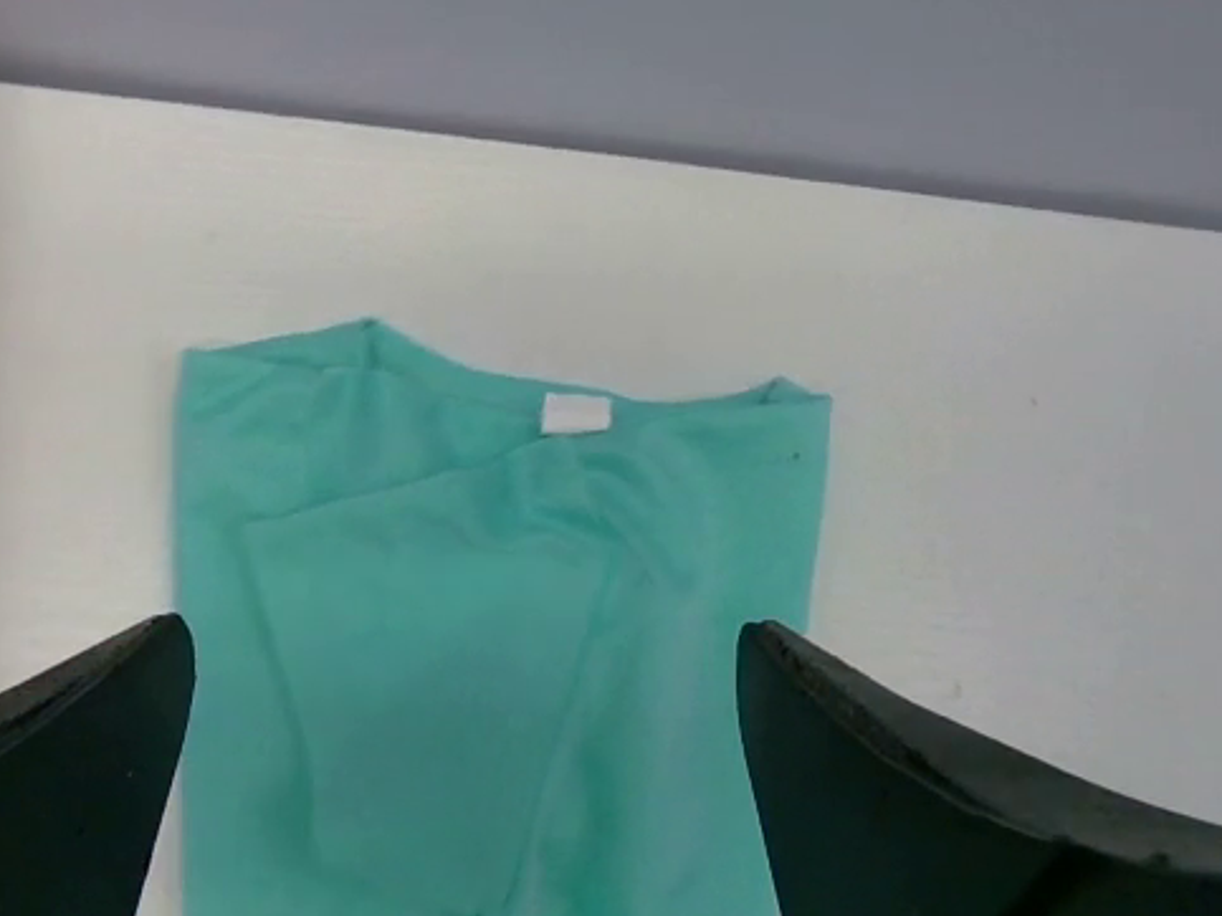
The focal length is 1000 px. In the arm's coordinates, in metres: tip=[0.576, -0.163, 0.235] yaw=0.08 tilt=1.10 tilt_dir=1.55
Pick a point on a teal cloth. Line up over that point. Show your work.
Teal cloth: pixel (481, 899)
Spot straight below the gripper: (386, 693)
Gap right in the picture ~ 0.034 m
Gap up in the picture ~ -0.071 m
Picture right, in the arm's axes = (cos(yaw), sin(yaw)) = (cos(0.08), sin(0.08)) = (0.997, 0.080)
Picture up, in the arm's axes = (-sin(yaw), cos(yaw)) = (-0.080, 0.997)
Move = gap right * picture right + gap up * picture up = 0.034 * (0.997, 0.080) + (-0.071) * (-0.080, 0.997) = (0.040, -0.068) m
Target = tip + move = (0.576, -0.163) + (0.040, -0.068) = (0.616, -0.231) m
Distance to move = sqrt(0.040**2 + (-0.068)**2) = 0.079 m
Lined up to begin with (within 0.02 m)? 0.079 >= 0.02, so no
